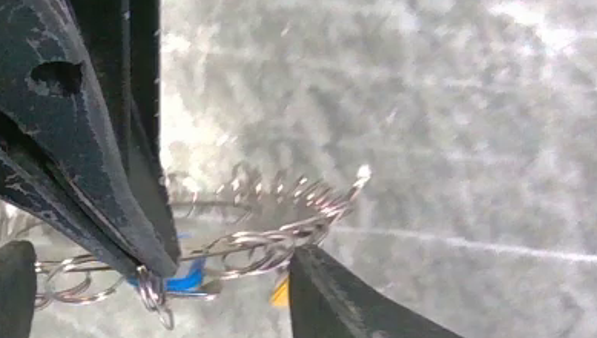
Check whether the point at (155, 182) lies at a greater depth than the point at (284, 17). Answer: Nope.
What depth would a depth sensor at the camera report for the point at (381, 111) (mm)? Answer: 324
Work out how far the point at (425, 34) is from the point at (442, 301). I need it in mm. Answer: 127
I need the depth offset of the point at (425, 34) relative to the point at (109, 191), please. I need it in mm. Answer: 201
